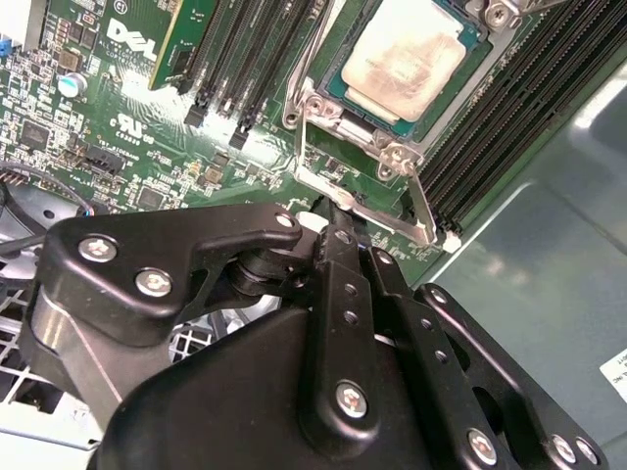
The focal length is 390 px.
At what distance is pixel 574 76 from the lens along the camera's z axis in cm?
17.7

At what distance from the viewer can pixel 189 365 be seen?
63 mm

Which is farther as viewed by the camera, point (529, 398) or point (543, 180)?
point (543, 180)

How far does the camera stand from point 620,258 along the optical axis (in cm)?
14.6

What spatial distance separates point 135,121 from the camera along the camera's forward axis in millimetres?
181

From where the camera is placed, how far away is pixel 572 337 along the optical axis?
0.150 meters

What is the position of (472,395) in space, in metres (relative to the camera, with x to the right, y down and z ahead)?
(0.032, 0.033, 0.077)

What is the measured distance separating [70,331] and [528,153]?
0.692ft

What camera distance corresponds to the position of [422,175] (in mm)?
202

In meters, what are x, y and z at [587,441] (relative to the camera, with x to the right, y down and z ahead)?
(0.062, 0.046, 0.086)

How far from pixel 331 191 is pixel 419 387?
9.7cm

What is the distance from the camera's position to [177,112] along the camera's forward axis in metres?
0.179

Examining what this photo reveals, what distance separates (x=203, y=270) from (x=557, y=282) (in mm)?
149

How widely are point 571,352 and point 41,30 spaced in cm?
24.6

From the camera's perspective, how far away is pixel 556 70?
6.91 inches

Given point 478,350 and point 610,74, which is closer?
point 478,350

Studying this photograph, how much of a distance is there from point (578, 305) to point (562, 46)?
112mm

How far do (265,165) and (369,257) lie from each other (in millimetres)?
92

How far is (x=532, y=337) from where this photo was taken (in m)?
0.164

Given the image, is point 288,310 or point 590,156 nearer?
point 288,310

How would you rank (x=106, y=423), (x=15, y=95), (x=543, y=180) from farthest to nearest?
(x=543, y=180)
(x=15, y=95)
(x=106, y=423)

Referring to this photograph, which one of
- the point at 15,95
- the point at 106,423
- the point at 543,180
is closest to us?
the point at 106,423

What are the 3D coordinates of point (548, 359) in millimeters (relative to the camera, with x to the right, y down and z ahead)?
(95, 51, 154)
